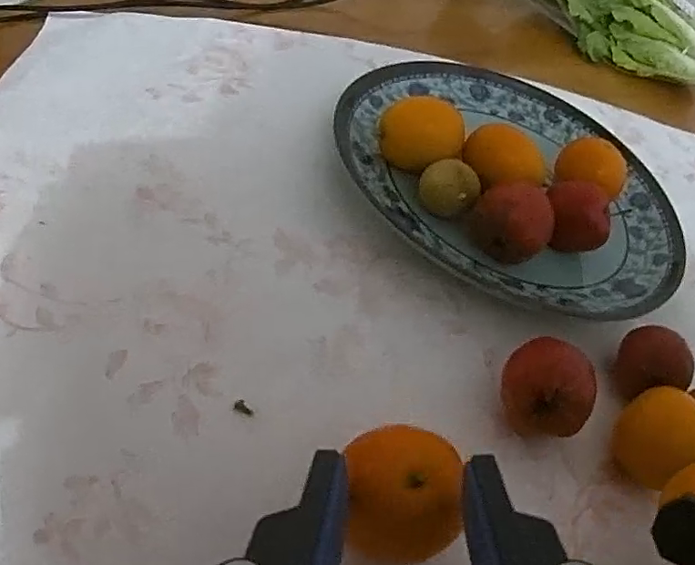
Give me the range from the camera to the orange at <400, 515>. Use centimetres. Approximately 11.1 centimetres.
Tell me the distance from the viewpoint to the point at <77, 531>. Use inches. The point at <77, 531> sits about 4.8 inches away.
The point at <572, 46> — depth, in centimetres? That's 44.5 centimetres.
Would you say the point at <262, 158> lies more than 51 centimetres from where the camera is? No.
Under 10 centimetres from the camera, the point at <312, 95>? No.
